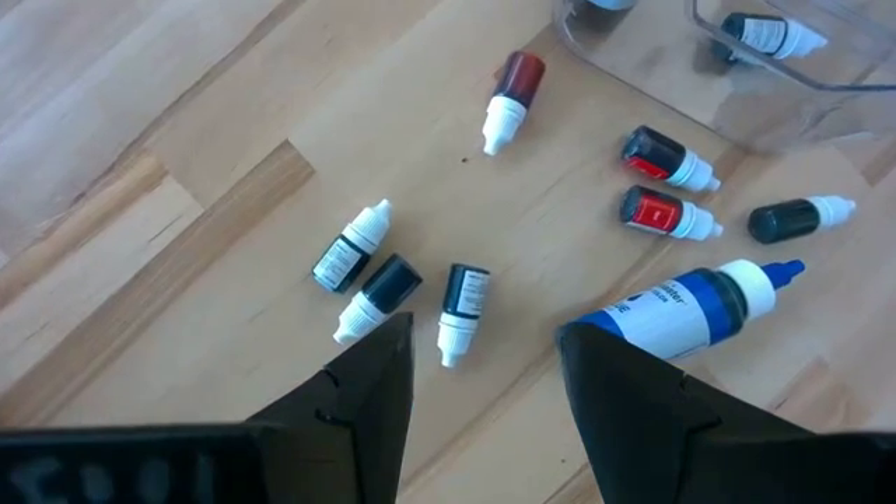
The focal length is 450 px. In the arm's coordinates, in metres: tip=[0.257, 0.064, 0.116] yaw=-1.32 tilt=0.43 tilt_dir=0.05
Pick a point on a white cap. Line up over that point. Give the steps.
White cap: pixel (506, 111)
Where the gripper would land: (455, 315)
Gap right in the picture ~ 0.025 m
Gap up in the picture ~ 0.096 m
Picture right, in the arm's axes = (cos(yaw), sin(yaw)) = (cos(-1.32), sin(-1.32)) = (0.248, -0.969)
Picture up, in the arm's axes = (-sin(yaw), cos(yaw)) = (0.969, 0.248)
Move = gap right * picture right + gap up * picture up = 0.025 * (0.248, -0.969) + 0.096 * (0.969, 0.248) = (0.099, 0.000) m
Goal = tip + move = (0.257, 0.064) + (0.099, 0.000) = (0.356, 0.064) m
Distance to move = sqrt(0.099**2 + 0.000**2) = 0.099 m
Lined up before moving (within 0.02 m)? 0.099 >= 0.02, so no
